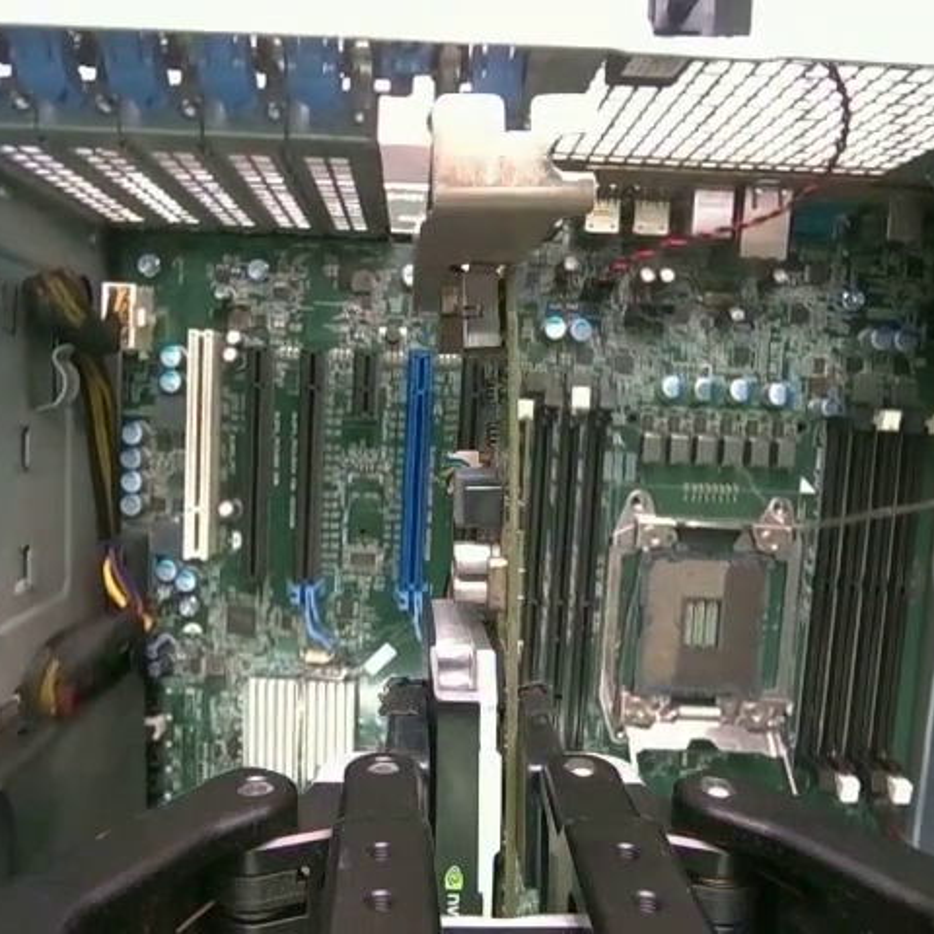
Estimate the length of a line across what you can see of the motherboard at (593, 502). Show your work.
True size ≈ 31.5 cm
Opposite edges: (121, 502), (927, 502)
Size in the image = 927 − 121 = 806 px
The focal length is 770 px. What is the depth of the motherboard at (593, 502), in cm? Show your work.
Depth = focal length × true size / size in the image = 770 × 31.5 / 806 = 30.1 cm
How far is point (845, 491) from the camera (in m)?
0.300
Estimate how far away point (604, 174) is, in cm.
26.2
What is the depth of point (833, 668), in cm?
30.4
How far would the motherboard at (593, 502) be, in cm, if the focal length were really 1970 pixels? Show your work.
Depth = focal length × true size / size in the image = 1970 × 31.5 / 806 = 77.0 cm
